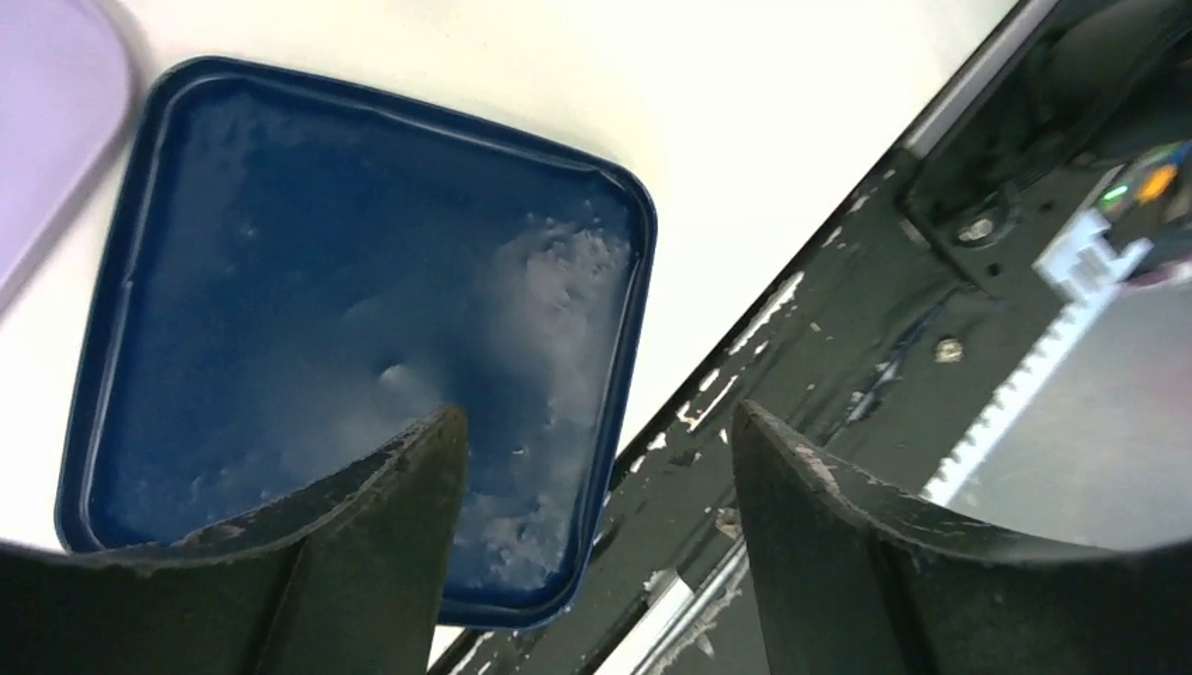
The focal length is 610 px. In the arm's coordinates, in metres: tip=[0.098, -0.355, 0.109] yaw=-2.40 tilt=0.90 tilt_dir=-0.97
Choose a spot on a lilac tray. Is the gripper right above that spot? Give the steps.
Lilac tray: at (63, 73)
Where the gripper would land: (556, 387)
Gap right in the image ≈ -0.170 m
Gap up in the image ≈ 0.111 m
Image right, in the arm's axes = (cos(yaw), sin(yaw)) = (cos(-2.40), sin(-2.40)) = (-0.737, -0.675)
Image up, in the arm's axes = (-sin(yaw), cos(yaw)) = (0.675, -0.737)
Move = gap right * image right + gap up * image up = -0.170 * (-0.737, -0.675) + 0.111 * (0.675, -0.737) = (0.200, 0.033) m
Goal = tip + move = (0.098, -0.355) + (0.200, 0.033) = (0.298, -0.322) m
Length of the move = sqrt(0.200^2 + 0.033^2) = 0.203 m
Lined up (within 0.02 m)? 0.203 >= 0.02, so no
